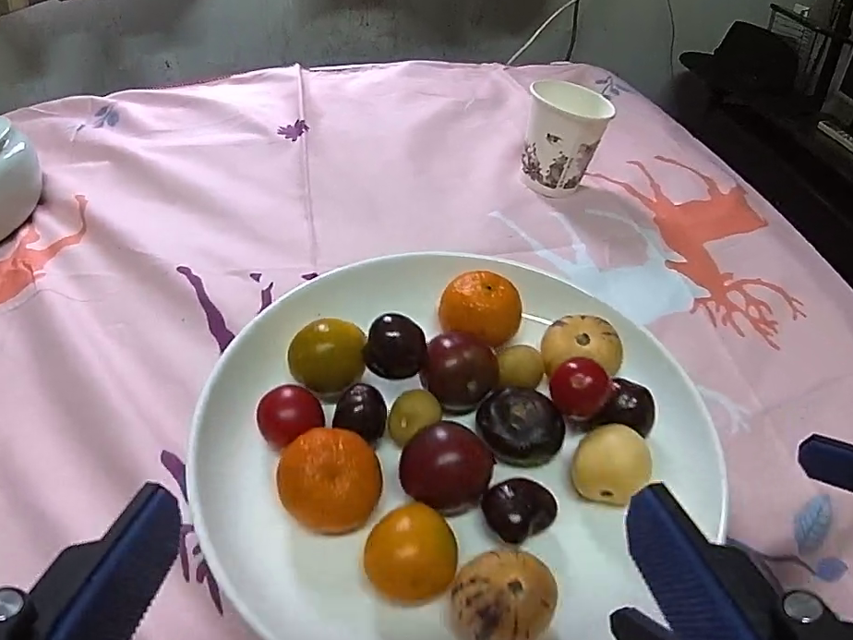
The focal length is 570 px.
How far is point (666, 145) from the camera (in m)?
0.522
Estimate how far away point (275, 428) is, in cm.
25.5
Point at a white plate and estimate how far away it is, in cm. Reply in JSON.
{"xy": [296, 585], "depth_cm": 22.0}
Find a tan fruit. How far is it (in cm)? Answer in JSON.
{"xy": [594, 338], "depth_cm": 29.5}
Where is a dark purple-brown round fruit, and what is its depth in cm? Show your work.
Position in the image: (445, 467)
Edge pixels: (405, 445), (487, 486)
Span in pixels = sqrt((487 - 405)^2 + (486 - 445)^2) = 92 px
Physical span ≈ 4.1 cm
Depth = focal length * physical span / span in pixels = 570 * 4.1 / 92 = 25.4 cm
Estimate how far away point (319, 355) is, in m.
0.275
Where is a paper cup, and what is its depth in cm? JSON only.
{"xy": [568, 117], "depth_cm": 40.3}
